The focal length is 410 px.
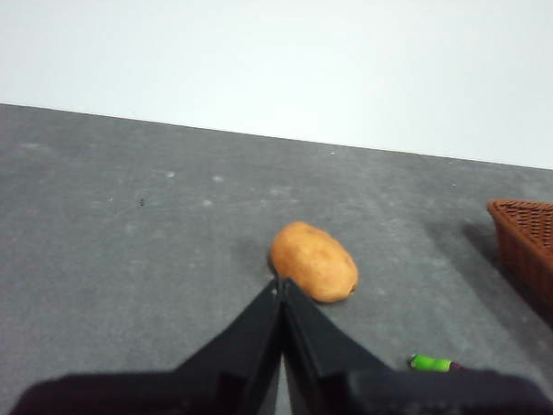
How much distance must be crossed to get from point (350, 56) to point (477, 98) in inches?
10.95

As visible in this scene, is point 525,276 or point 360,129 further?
point 360,129

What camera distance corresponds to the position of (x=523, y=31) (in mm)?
747

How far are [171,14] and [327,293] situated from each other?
1.653 ft

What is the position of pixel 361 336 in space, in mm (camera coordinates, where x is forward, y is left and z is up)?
(369, -76, -115)

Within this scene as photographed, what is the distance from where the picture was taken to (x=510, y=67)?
781 mm

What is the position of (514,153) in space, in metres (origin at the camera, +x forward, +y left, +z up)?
(0.885, -0.507, 0.116)

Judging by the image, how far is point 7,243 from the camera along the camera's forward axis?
0.39 m

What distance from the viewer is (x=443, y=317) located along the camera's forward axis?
41.3cm

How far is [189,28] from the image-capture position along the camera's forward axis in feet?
2.15

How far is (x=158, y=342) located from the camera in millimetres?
323

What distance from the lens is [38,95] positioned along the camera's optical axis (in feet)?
2.20

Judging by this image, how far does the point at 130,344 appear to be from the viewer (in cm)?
31.6

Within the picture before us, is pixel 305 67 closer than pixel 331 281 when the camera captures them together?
No

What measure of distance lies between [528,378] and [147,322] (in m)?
0.33

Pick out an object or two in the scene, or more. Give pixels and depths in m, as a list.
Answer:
- potato (313, 260): 0.376 m
- table (118, 216): 0.460 m

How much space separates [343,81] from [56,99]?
0.48 m

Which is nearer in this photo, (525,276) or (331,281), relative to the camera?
(331,281)
